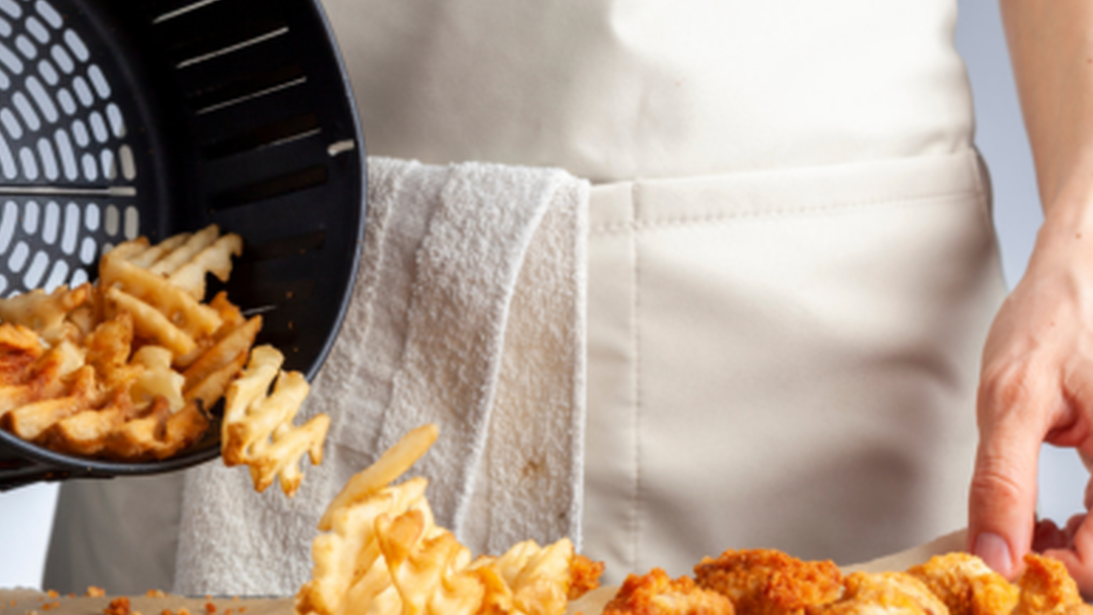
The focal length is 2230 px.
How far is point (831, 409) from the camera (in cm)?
90.3
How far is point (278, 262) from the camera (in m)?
0.81
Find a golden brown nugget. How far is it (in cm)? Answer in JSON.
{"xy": [771, 590], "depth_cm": 74.1}
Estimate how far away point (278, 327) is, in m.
0.80
